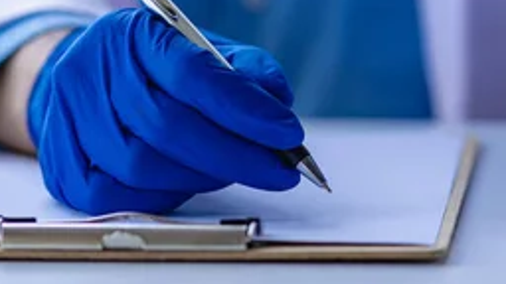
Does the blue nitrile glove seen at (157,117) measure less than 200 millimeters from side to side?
yes

